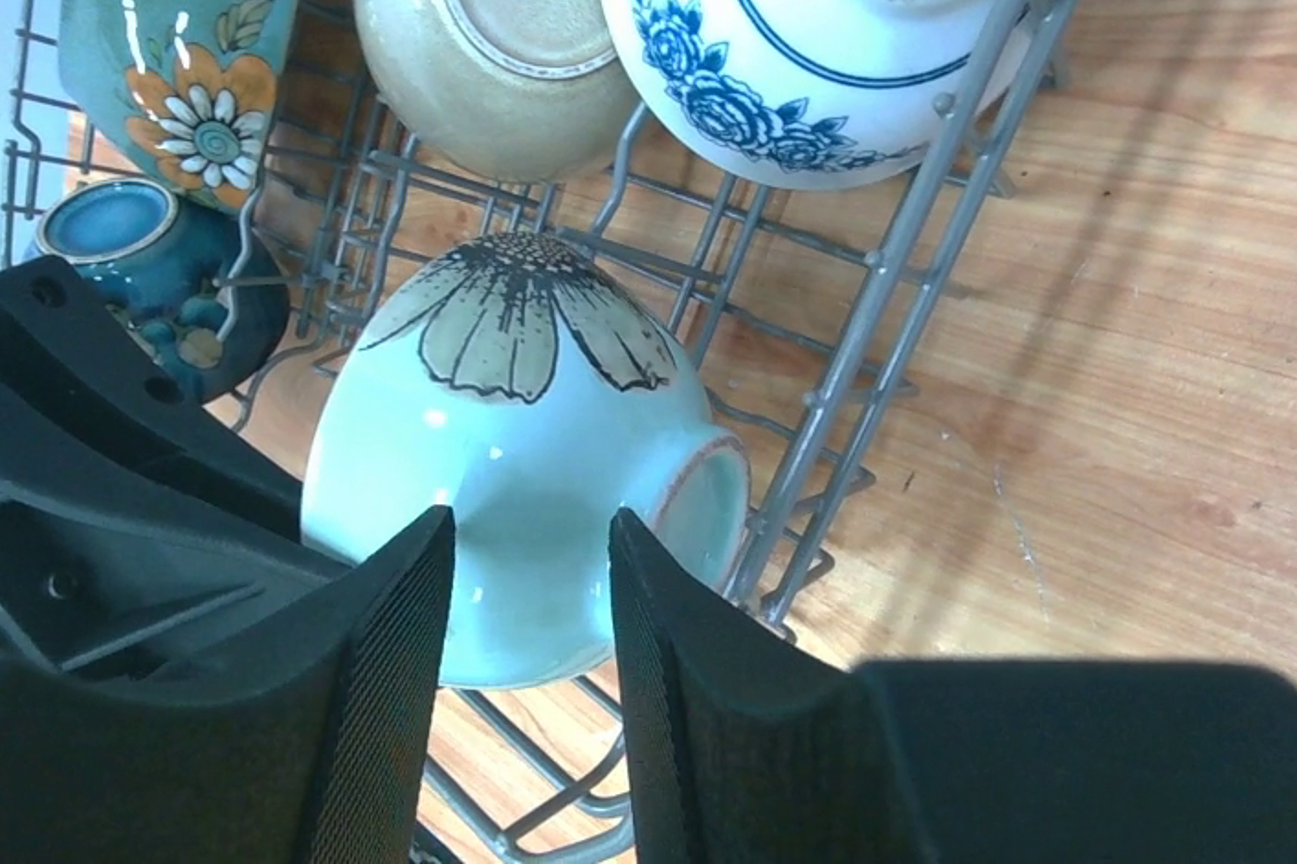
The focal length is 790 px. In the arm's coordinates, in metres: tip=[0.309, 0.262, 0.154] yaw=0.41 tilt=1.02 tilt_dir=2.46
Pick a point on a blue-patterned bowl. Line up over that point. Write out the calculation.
Blue-patterned bowl: at (787, 74)
Spot straight below the gripper: (533, 522)
Offset right in the image ~ 0.031 m
Offset up in the image ~ 0.094 m
Image right, in the arm's axes = (cos(yaw), sin(yaw)) = (cos(0.41), sin(0.41)) = (0.917, 0.399)
Image up, in the arm's axes = (-sin(yaw), cos(yaw)) = (-0.399, 0.917)
Move = offset right * image right + offset up * image up = 0.031 * (0.917, 0.399) + 0.094 * (-0.399, 0.917) = (-0.009, 0.099) m
Target = tip + move = (0.309, 0.262) + (-0.009, 0.099) = (0.300, 0.361) m
Length of the move = sqrt((-0.009)**2 + 0.099**2) = 0.099 m
Lined up before moving (within 0.02 m)? 0.099 >= 0.02, so no
